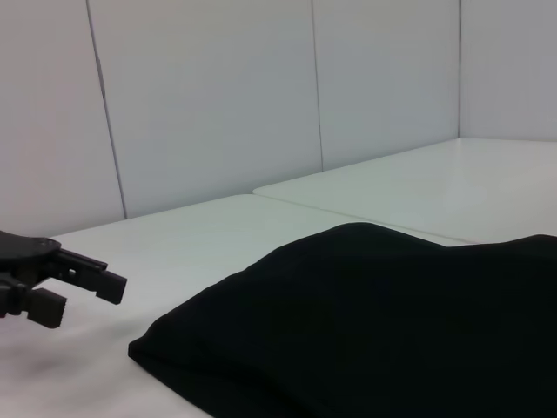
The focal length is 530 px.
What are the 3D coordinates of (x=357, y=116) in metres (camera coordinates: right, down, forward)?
(0.145, -0.186, 1.043)

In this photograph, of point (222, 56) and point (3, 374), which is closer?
point (3, 374)

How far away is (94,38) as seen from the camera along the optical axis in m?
0.73

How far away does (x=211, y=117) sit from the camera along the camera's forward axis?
85.8 centimetres

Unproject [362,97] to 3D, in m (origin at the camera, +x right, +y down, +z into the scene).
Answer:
(0.155, -0.222, 1.042)

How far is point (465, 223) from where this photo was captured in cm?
61.6

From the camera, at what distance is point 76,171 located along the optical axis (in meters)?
0.75

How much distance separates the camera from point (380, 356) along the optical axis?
34.7cm

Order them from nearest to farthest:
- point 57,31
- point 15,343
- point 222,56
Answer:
1. point 15,343
2. point 57,31
3. point 222,56

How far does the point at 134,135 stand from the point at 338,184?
33.9 centimetres

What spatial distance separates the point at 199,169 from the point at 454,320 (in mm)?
565

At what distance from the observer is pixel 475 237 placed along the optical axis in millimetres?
563

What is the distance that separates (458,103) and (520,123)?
0.15 meters

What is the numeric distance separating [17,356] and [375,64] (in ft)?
2.77

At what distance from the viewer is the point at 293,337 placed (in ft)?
1.25

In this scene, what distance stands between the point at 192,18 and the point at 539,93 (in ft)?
2.26

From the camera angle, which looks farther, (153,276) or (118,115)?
(118,115)

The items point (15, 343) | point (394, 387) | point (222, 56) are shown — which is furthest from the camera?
point (222, 56)

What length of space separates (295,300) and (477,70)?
0.89m

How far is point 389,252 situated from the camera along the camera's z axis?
1.762 ft

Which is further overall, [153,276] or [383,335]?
[153,276]

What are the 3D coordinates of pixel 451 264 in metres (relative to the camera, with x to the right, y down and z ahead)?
(0.152, 0.049, 0.483)

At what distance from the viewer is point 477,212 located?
0.65m
